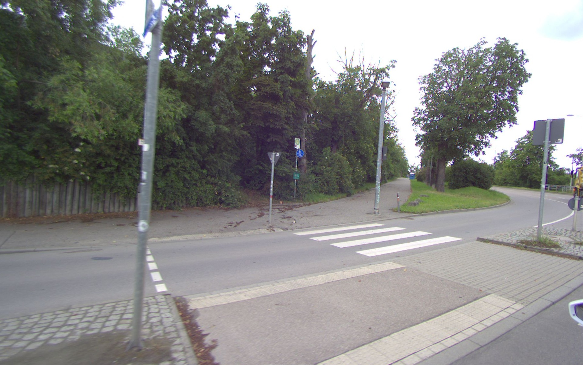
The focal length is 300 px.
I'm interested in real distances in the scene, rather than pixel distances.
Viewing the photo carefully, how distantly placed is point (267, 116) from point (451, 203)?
11.6 metres

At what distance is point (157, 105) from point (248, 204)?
5.70 metres

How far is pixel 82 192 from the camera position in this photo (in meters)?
9.95

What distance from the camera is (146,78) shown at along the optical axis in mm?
2296

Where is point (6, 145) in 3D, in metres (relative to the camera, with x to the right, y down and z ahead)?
(-7.88, -1.02, 8.20)

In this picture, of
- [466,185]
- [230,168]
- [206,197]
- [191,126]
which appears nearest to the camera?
[191,126]

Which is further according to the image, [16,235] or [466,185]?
[466,185]

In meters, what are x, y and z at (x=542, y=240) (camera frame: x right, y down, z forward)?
(6.04, 1.30, 7.25)

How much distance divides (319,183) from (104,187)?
1277cm

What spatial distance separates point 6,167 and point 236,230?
21.8 ft

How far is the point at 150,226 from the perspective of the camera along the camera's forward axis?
29.1ft

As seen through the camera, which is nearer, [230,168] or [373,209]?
[373,209]

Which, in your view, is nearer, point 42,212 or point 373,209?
point 42,212

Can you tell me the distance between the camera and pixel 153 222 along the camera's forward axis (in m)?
9.33

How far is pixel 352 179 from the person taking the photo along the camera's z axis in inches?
1049

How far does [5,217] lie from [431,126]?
101 ft

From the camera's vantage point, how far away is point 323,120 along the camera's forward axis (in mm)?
21788

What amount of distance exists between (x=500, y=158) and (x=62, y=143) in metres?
87.9

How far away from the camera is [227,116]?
49.4ft

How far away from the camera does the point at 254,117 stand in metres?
13.6

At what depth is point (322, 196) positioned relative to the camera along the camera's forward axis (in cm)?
1827

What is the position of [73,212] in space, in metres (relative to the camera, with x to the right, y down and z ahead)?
(-7.13, 0.85, 9.66)

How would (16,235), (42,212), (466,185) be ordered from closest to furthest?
(16,235) < (42,212) < (466,185)
